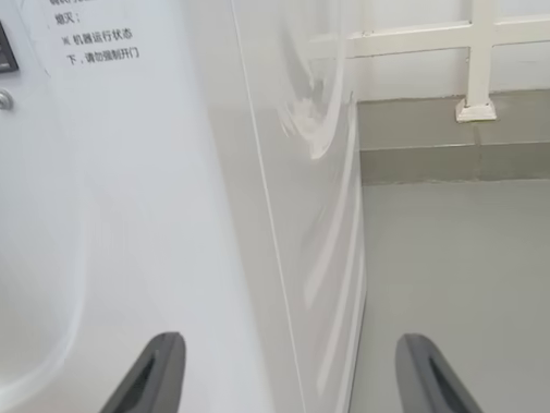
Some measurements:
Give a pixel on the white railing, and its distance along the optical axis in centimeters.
[480, 23], 93.1 cm
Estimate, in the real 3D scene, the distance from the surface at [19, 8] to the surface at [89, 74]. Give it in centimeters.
3.2
